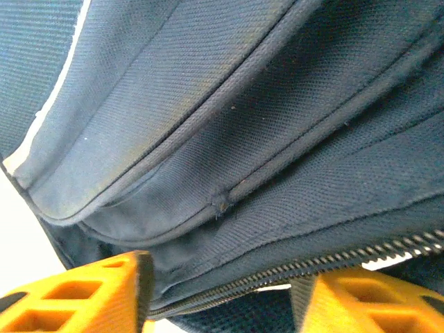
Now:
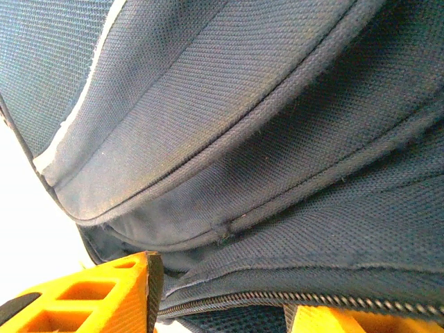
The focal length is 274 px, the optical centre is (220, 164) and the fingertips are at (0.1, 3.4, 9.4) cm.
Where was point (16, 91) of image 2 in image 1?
out of view
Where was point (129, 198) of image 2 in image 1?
[120, 176]
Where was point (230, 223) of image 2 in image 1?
[228, 193]
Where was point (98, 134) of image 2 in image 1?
[81, 116]
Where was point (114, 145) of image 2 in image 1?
[98, 126]
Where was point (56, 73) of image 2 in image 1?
[30, 59]
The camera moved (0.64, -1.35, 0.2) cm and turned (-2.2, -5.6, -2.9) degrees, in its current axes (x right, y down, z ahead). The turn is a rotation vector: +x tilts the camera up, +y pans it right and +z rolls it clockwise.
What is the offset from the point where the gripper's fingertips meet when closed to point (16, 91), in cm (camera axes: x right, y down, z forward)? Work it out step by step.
In image 1: out of view, so can't triangulate
Depth ~ 16.2 cm
Right of the camera ~ -12.2 cm
Down from the camera ~ -4.4 cm
From the fingertips = (right, down, depth) - fingertips = (-12.2, -4.4, 16.2) - (0.1, 3.4, 9.4) = (-12.3, -7.8, 6.8) cm
Would closing now pinch that exact spot? no
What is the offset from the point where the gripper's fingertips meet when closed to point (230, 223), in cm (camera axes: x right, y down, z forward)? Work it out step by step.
In image 1: (228, 193)
Lens distortion: small
Corrected for the turn = (228, 193) rotated by (2.2, 5.6, 2.9) degrees = (254, 184)
Disparity in y = 184 - 223 = -39 px
Pixels from centre = 184 - 164 = 20 px
Depth = (focal length * move down - pixels from centre * move ahead) / disparity = (274 * (-1.35) - 20 * 0.2) / (-39) = (-369.9 - 4) / (-39) = -373.9 / (-39) = 9.6 cm
Right of the camera = (x - centre x) * depth / focal length = (230 - 220) * 9.6 / 274 = 0.4 cm
Down from the camera = (y - centre y) * depth / focal length = (223 - 164) * 9.6 / 274 = 2.1 cm
From the fingertips = (right, down, depth) - fingertips = (0.4, 2.1, 9.6) - (0.1, 3.4, 9.4) = (0.3, -1.3, 0.2) cm
Would closing now pinch that exact spot? maybe
